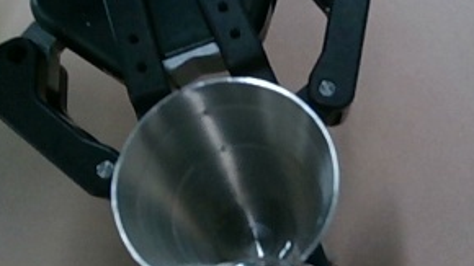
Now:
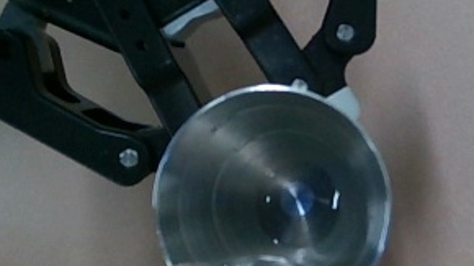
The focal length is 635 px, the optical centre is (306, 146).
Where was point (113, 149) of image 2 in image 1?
[93, 159]
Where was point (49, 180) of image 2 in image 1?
[27, 251]
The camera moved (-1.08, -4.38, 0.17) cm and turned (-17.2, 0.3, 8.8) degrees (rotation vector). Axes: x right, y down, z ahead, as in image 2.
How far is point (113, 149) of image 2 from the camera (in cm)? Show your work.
In image 1: (93, 159)
Lens distortion: small
Corrected for the turn = (93, 159) rotated by (17.2, -0.3, -8.8) degrees = (72, -1)
Shift in y = -1 - 149 = -150 px
Pixels from centre = -1 - 146 = -147 px
Depth = (focal length * move down - pixels from centre * move ahead) / shift = (635 * (-4.38) - (-147) * 0.17) / (-150) = (-2781.3 - (-24.99)) / (-150) = -2756.31 / (-150) = 18.4 cm
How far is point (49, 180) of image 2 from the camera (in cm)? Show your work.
In image 1: (27, 251)
Lens distortion: small
Corrected for the turn = (27, 251) rotated by (17.2, -0.3, -8.8) degrees = (32, 101)
Shift in y = 101 - 180 = -79 px
Pixels from centre = 101 - 146 = -45 px
Depth = (focal length * move down - pixels from centre * move ahead) / shift = (635 * (-4.38) - (-45) * 0.17) / (-79) = (-2781.3 - (-7.65)) / (-79) = -2773.65 / (-79) = 35.1 cm
